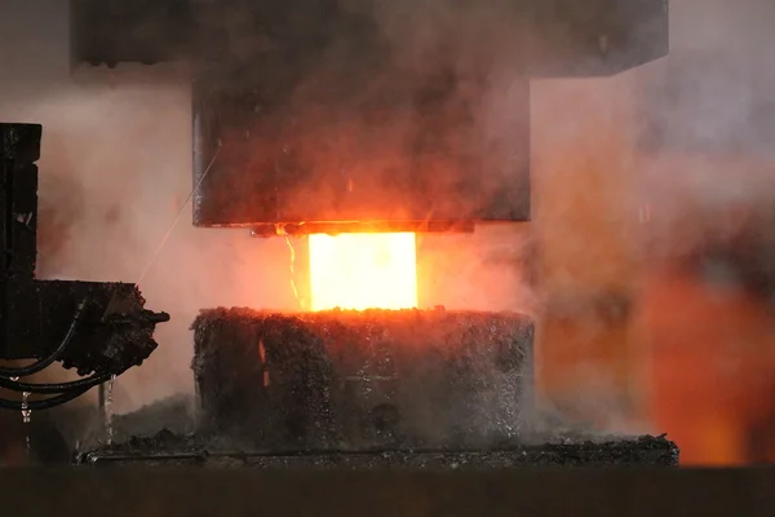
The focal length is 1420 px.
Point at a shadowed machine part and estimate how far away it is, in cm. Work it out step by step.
Pixel: (364, 379)
Endpoints: (196, 376), (530, 379)
Apparent span = √((530 - 196)² + (379 - 376)²) = 334 px
True span ≈ 50.0 cm
Depth = focal length · true span / apparent span = 1420 · 50.0 / 334 = 212.6 cm
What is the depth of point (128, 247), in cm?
242.4
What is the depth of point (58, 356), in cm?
198.2
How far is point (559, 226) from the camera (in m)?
2.552
